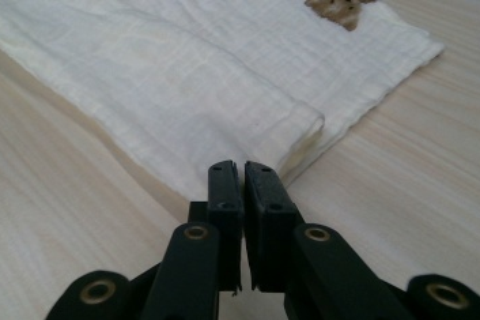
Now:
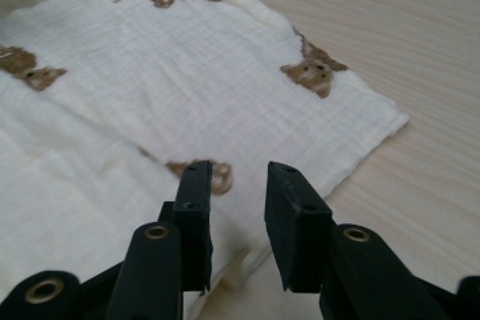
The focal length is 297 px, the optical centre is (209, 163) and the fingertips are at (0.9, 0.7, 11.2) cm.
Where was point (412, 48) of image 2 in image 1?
out of view
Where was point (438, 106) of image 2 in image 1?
[476, 36]
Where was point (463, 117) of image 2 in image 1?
out of view
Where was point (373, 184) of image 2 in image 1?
[401, 114]
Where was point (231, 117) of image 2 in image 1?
[254, 51]
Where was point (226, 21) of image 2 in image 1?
out of view
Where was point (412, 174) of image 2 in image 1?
[444, 105]
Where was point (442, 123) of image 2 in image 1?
out of view
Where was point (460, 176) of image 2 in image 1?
out of view
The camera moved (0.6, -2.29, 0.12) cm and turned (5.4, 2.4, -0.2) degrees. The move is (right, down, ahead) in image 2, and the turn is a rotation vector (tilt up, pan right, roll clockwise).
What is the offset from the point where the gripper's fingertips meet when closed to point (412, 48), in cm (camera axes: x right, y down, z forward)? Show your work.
Match in image 1: out of view, so can't triangulate
Estimated depth ≈ 22.6 cm
Right of the camera ≈ 15.7 cm
Down from the camera ≈ -8.8 cm
Offset = (right, down, depth) − fingertips = (15.7, -8.8, 22.6) − (0.9, 0.7, 11.2) = (14.8, -9.5, 11.4) cm
If I closed now, would that point be between the fingertips? no
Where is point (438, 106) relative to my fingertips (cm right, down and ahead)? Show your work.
Match in image 1: (476, 36)
Lens distortion: small
With the camera's turn undone = (476, 36) rotated by (-5.4, -2.4, 0.2) degrees = (446, 72)
Shift in y = 72 − 106 = -34 px
Pixels from centre = 72 − 163 = -91 px
Depth = (focal length × move down − pixels from centre × move ahead) / shift = (297 × (-2.29) − (-91) × 0.12) / (-34) = (-680.13 − (-10.92)) / (-34) = -669.21 / (-34) = 19.7 cm
Right of the camera ≈ 15.4 cm
Down from the camera ≈ -3.8 cm
Offset = (right, down, depth) − fingertips = (15.4, -3.8, 19.7) − (0.9, 0.7, 11.2) = (14.5, -4.5, 8.5) cm
If I closed now, would that point be between the fingertips? no
